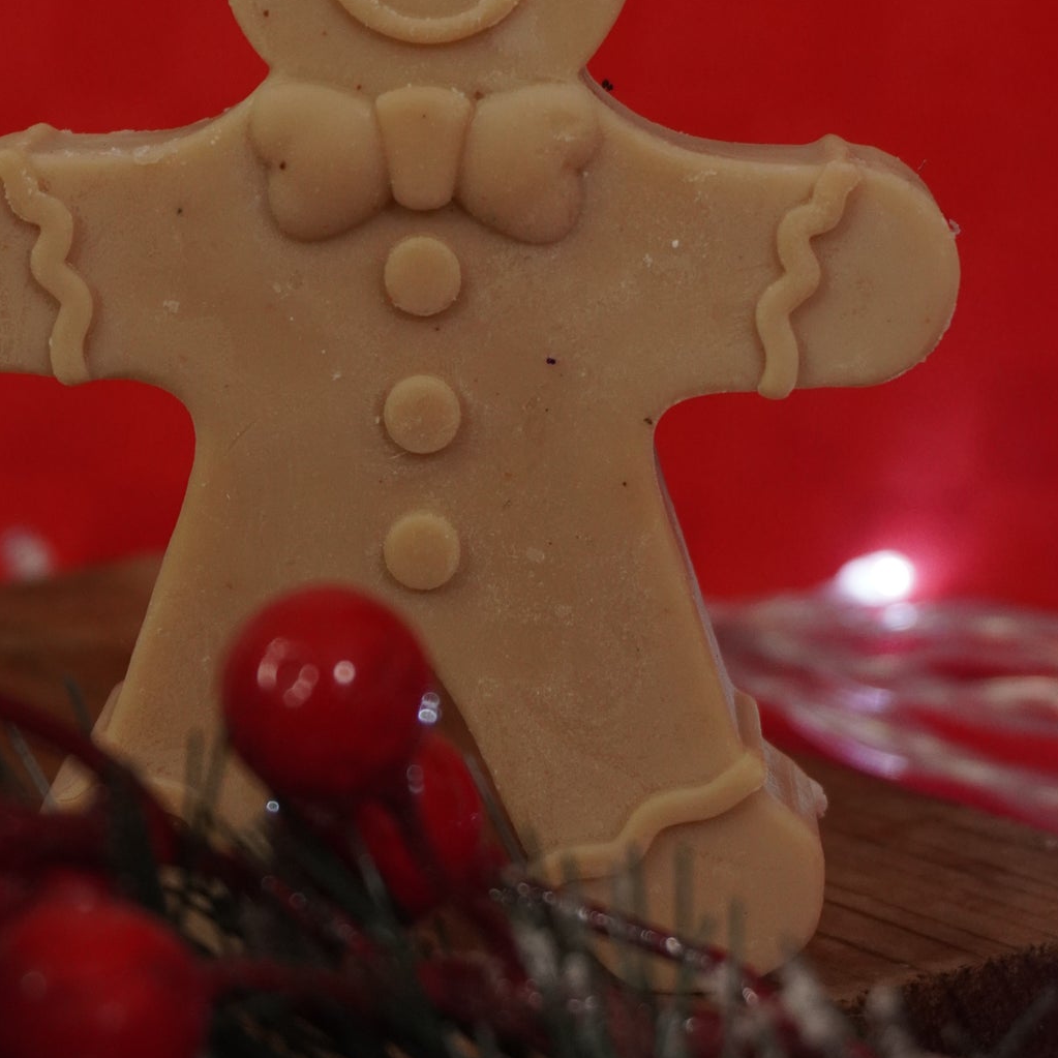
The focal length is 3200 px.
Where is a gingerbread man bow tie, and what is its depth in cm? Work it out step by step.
Location: (426, 157)
Edges: (257, 153), (592, 157)
Size in pixels = √((592 - 257)² + (157 - 153)²) = 335 px
Physical size ≈ 2.4 cm
Depth = focal length × physical size / size in pixels = 3200 × 2.4 / 335 = 22.9 cm
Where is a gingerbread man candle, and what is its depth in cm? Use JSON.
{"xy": [449, 298], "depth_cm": 22.8}
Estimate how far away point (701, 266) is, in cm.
22.8
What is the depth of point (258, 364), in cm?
23.2
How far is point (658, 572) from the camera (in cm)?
23.1
